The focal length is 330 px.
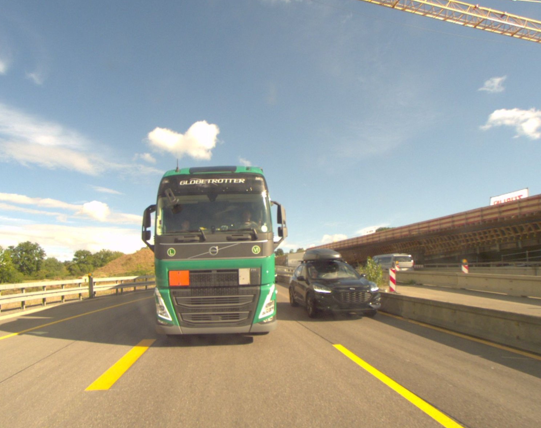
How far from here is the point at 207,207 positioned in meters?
6.54

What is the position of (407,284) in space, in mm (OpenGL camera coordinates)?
(8433, -4564, -21940)

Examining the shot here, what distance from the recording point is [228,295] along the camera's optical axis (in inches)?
234

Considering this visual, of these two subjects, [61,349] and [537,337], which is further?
[61,349]

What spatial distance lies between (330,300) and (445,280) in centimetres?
1252

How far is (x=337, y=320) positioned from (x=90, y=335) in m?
6.83

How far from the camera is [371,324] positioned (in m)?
8.96

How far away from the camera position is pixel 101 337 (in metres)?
7.27

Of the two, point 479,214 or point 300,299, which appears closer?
point 300,299

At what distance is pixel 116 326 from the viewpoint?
8.89 metres

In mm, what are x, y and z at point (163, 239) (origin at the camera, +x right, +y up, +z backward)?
(-2400, -553, -7046)

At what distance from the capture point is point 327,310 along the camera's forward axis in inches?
359

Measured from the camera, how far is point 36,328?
28.0ft

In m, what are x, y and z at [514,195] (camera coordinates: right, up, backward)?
(19.21, 1.16, -30.50)

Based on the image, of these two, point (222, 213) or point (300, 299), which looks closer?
point (222, 213)

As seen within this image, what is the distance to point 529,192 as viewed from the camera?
2925 cm

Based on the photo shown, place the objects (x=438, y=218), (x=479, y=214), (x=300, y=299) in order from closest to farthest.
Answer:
1. (x=300, y=299)
2. (x=479, y=214)
3. (x=438, y=218)

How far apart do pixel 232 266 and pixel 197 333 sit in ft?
4.60

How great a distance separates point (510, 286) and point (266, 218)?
40.7ft

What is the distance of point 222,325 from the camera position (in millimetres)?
5851

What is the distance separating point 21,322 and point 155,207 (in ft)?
26.8

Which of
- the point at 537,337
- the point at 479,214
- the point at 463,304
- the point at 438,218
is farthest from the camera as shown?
the point at 438,218

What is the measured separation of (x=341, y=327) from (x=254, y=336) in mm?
3076
